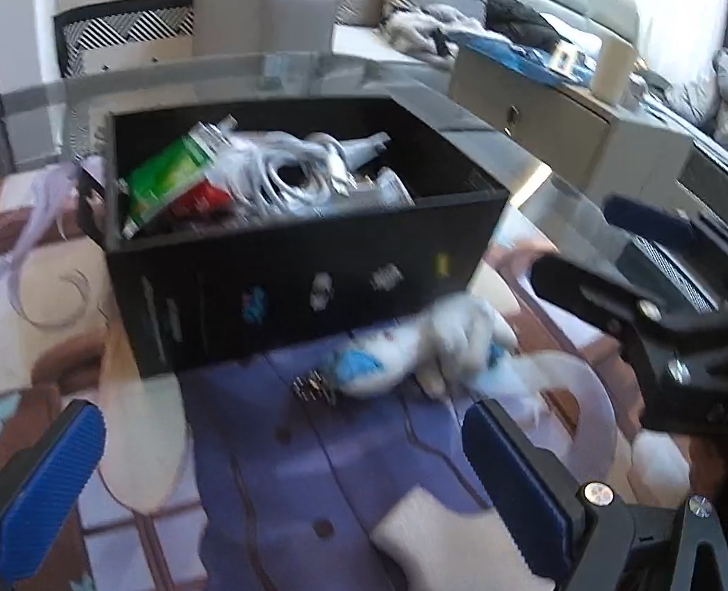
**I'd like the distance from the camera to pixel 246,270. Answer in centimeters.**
14.7

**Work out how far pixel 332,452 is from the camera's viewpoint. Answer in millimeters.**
163

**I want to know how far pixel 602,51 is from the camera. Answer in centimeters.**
62.0

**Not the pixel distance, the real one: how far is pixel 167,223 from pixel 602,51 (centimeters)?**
82.5

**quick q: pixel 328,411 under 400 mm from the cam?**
Yes

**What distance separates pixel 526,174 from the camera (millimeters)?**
404

